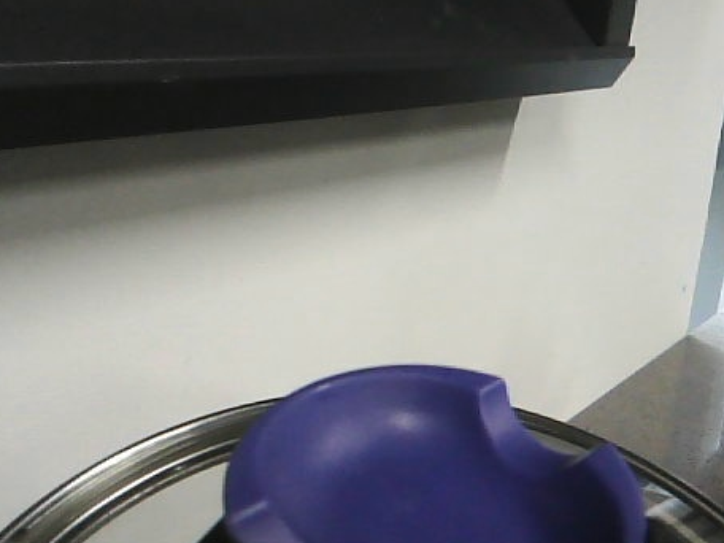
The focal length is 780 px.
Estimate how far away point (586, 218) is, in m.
0.61
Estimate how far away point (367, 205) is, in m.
0.41
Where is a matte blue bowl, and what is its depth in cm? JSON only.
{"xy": [399, 510], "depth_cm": 12.2}
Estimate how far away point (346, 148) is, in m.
0.39
